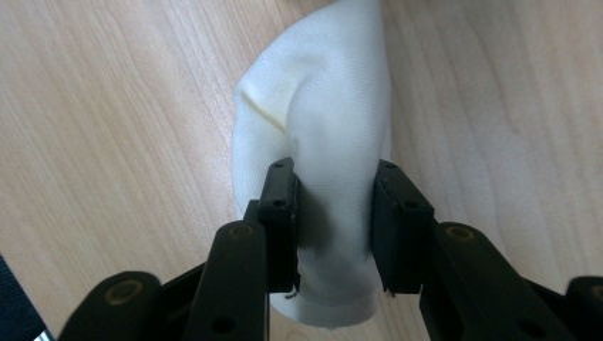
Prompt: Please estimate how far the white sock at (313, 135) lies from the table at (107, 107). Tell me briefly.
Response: Just about 10.8cm.

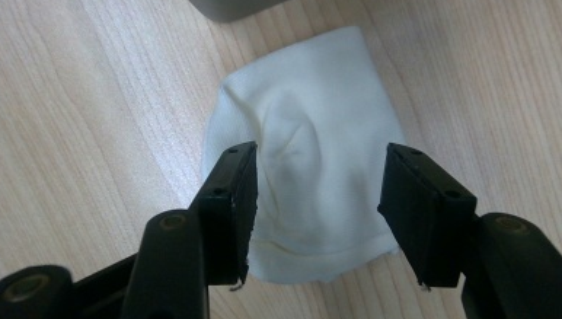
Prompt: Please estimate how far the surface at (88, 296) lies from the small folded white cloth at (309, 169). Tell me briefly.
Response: Just about 7.3cm.

